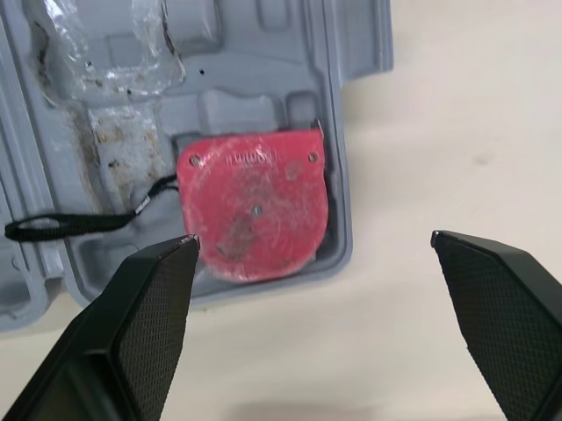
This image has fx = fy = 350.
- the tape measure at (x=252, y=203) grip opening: 6 cm
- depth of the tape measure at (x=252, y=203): 14 cm
